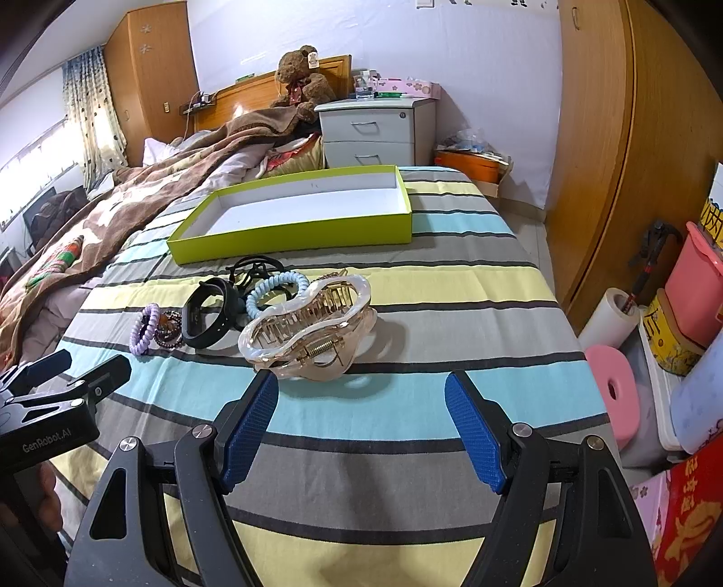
point (236, 395) depth value: 16.4 cm
deeper of point (223, 242) and point (241, 381): Point (223, 242)
point (209, 150) range from camera: 96.8 cm
point (505, 134) camera depth: 104.0 cm
